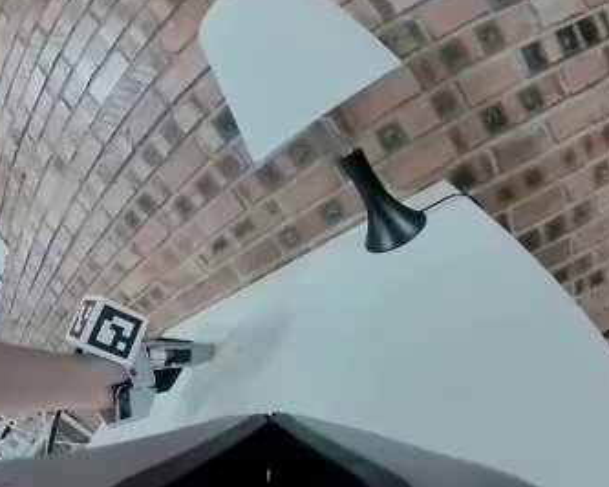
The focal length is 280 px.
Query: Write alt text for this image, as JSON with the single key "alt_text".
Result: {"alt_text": "Tilted view of a black-based lamp with a white shade on a white table by a brick wall, with a gripper and marker cube at the left."}
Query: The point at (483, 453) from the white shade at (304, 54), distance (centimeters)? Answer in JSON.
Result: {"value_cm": 34.4}
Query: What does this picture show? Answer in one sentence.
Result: A lamp with a white shade and a black base stands on a white surface against a brick wall, while an arm at the left reaches in with a gripper that has a black-and-white marker cube on it.
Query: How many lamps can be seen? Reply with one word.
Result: One
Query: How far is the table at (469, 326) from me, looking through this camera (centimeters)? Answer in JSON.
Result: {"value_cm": 20.6}
